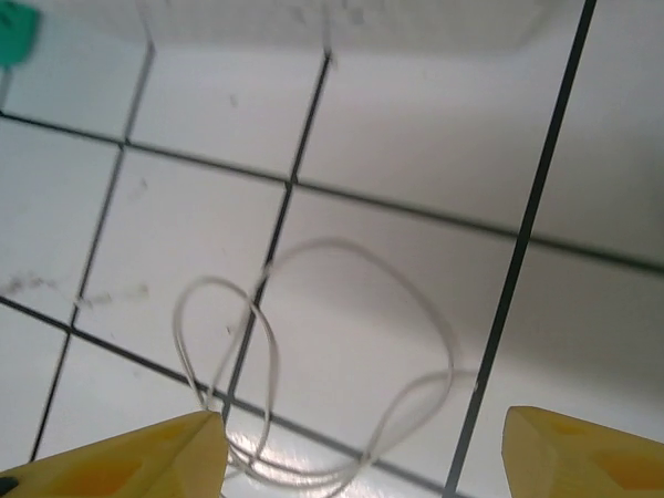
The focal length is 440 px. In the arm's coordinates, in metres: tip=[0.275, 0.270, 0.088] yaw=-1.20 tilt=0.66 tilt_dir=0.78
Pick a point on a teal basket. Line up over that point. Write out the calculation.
Teal basket: pixel (18, 19)
Spot straight below the gripper: (424, 383)
Offset right in the picture: about -0.207 m
Offset up in the picture: about 0.192 m
Picture right, in the arm's axes = (cos(yaw), sin(yaw)) = (cos(-1.20), sin(-1.20)) = (0.362, -0.932)
Picture up, in the arm's axes = (-sin(yaw), cos(yaw)) = (0.932, 0.362)
Move = offset right * picture right + offset up * picture up = -0.207 * (0.362, -0.932) + 0.192 * (0.932, 0.362) = (0.104, 0.262) m
Target = tip + move = (0.275, 0.270) + (0.104, 0.262) = (0.379, 0.532) m
Length of the move = sqrt(0.104^2 + 0.262^2) = 0.282 m
Lined up before moving (within 0.02 m)? 0.282 >= 0.02, so no
